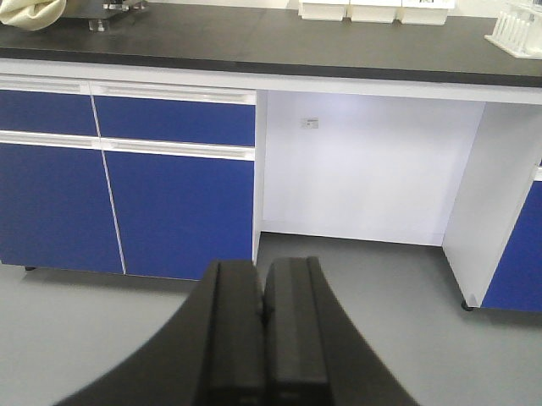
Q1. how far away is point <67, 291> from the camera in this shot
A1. Around 50.8 inches.

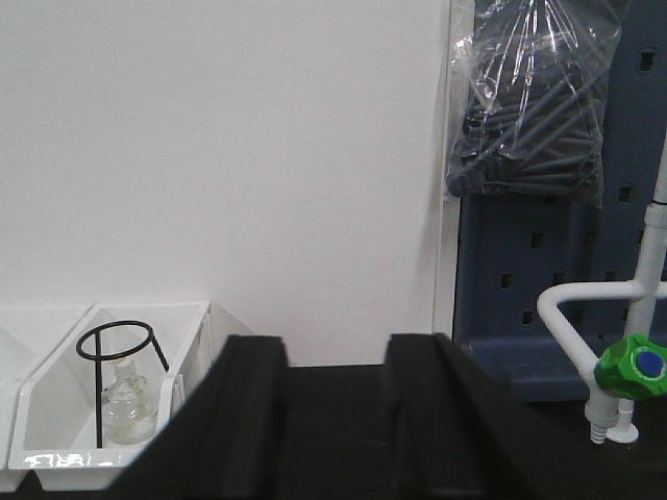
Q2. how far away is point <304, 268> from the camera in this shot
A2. Around 27.7 inches.

